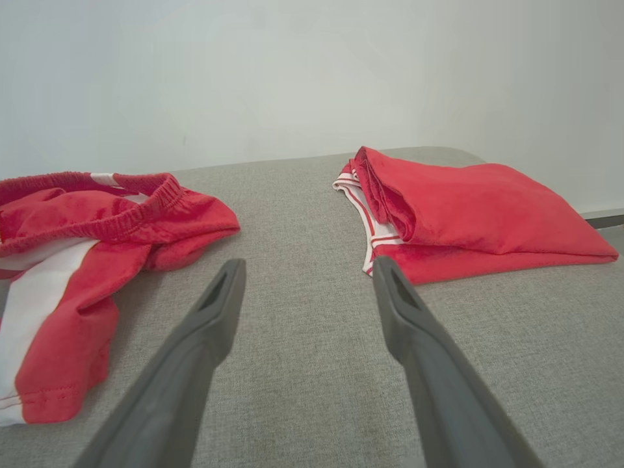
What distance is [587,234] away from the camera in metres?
0.261

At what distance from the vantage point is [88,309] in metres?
0.184

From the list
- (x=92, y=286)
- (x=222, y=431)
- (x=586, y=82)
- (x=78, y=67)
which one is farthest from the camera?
(x=586, y=82)

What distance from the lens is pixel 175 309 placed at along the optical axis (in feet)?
0.746

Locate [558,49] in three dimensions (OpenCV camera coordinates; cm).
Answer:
(46.1, -34.6, 58.6)

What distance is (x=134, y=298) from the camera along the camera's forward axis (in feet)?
0.771

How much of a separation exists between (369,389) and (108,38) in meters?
0.624

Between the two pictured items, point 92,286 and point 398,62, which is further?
point 398,62

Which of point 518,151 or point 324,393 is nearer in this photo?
point 324,393

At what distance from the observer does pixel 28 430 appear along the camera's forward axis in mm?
166

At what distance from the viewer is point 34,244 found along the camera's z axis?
0.683 feet

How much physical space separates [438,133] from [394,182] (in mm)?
436

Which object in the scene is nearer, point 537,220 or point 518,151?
point 537,220

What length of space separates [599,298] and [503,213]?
0.307ft

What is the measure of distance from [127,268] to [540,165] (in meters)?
0.828

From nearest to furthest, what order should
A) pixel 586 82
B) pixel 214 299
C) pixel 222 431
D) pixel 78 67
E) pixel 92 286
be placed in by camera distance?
1. pixel 214 299
2. pixel 222 431
3. pixel 92 286
4. pixel 78 67
5. pixel 586 82

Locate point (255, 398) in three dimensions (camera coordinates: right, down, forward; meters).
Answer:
(-0.033, 0.095, 0.177)

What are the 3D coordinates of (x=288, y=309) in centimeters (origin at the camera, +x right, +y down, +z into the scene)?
(-1.6, 5.4, 22.5)

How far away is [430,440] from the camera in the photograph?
2.46 inches

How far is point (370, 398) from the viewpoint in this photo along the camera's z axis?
174 mm

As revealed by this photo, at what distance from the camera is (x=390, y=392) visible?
175 mm

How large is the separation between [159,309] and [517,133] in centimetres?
74.3

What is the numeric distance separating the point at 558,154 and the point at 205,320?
34.21 inches
